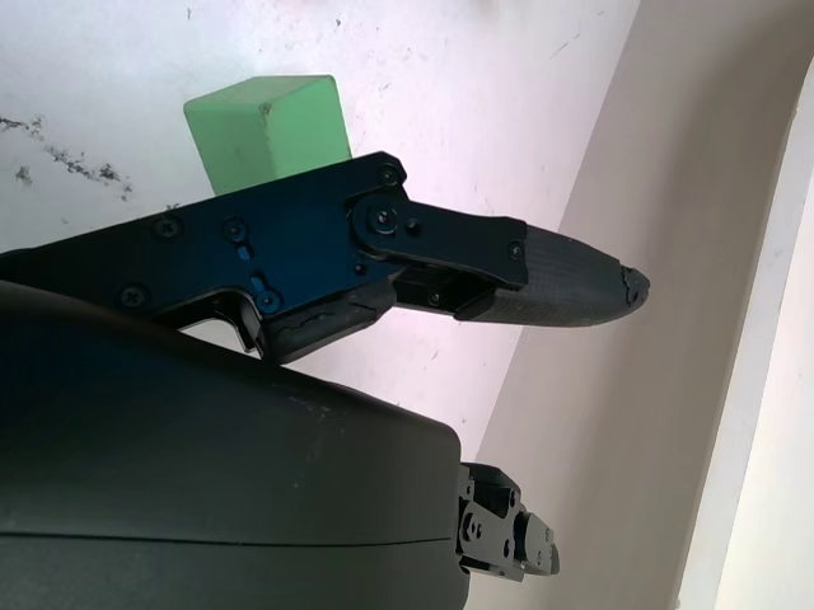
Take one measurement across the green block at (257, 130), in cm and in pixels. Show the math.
Physical size ≈ 6.7 cm
Edge pixels: (197, 147), (340, 107)
Size in pixels = √((340 − 197)² + (147 − 107)²) = 148 px
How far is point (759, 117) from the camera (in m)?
0.843
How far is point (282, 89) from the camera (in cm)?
21.0
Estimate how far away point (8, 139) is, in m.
0.168
